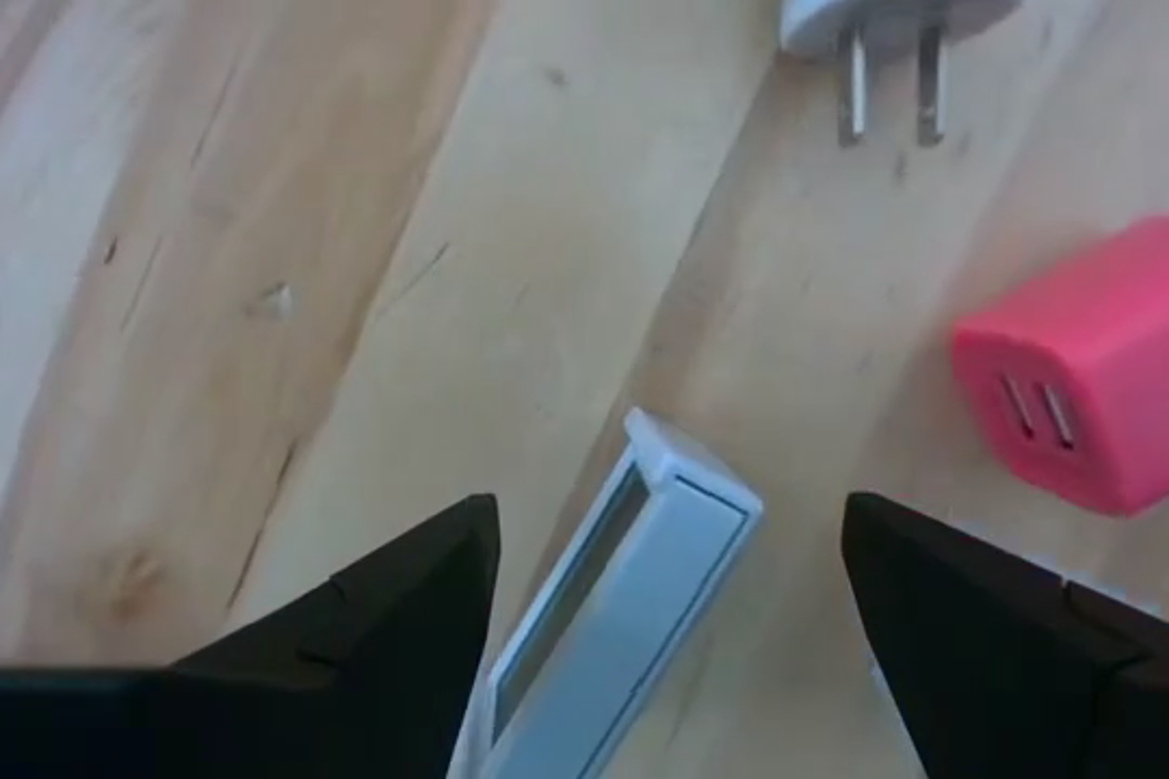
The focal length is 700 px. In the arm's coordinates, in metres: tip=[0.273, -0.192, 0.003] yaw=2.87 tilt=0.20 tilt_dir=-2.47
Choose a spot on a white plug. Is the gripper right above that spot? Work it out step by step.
White plug: pixel (890, 33)
Where the gripper would land: (677, 518)
Offset right in the picture ~ 0.033 m
Offset up in the picture ~ 0.072 m
Picture right, in the arm's axes = (cos(yaw), sin(yaw)) = (cos(2.87), sin(2.87)) = (-0.963, 0.268)
Picture up, in the arm's axes = (-sin(yaw), cos(yaw)) = (-0.268, -0.963)
Move = offset right * picture right + offset up * picture up = 0.033 * (-0.963, 0.268) + 0.072 * (-0.268, -0.963) = (-0.051, -0.060) m
Goal = tip + move = (0.273, -0.192) + (-0.051, -0.060) = (0.222, -0.252) m
Distance to move = sqrt((-0.051)**2 + (-0.060)**2) = 0.079 m
Lined up (within 0.02 m)? 0.079 >= 0.02, so no
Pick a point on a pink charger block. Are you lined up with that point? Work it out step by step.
Pink charger block: pixel (1126, 355)
Where the gripper would land: (677, 518)
Offset right in the picture ~ 0.058 m
Offset up in the picture ~ 0.027 m
Picture right, in the arm's axes = (cos(yaw), sin(yaw)) = (cos(2.87), sin(2.87)) = (-0.963, 0.268)
Picture up, in the arm's axes = (-sin(yaw), cos(yaw)) = (-0.268, -0.963)
Move = offset right * picture right + offset up * picture up = 0.058 * (-0.963, 0.268) + 0.027 * (-0.268, -0.963) = (-0.063, -0.010) m
Goal = tip + move = (0.273, -0.192) + (-0.063, -0.010) = (0.210, -0.202) m
Distance to move = sqrt((-0.063)**2 + (-0.010)**2) = 0.064 m
Lined up (within 0.02 m)? 0.064 >= 0.02, so no
